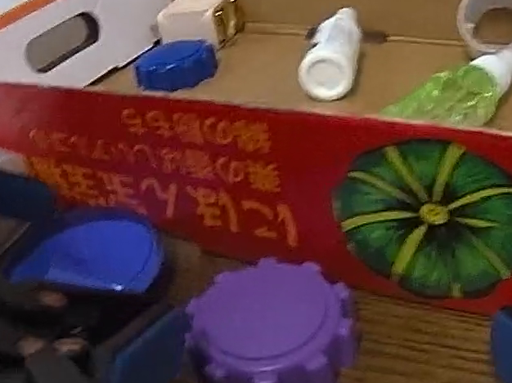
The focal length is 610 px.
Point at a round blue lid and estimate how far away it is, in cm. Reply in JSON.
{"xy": [84, 256], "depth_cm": 21.4}
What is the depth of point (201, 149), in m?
0.195
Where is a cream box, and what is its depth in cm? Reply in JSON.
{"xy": [195, 19], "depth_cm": 39.8}
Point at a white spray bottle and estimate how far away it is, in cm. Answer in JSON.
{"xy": [330, 56], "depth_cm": 31.5}
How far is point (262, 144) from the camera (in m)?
0.183
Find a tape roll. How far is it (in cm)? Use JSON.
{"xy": [499, 19], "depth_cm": 34.8}
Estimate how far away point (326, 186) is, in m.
0.182
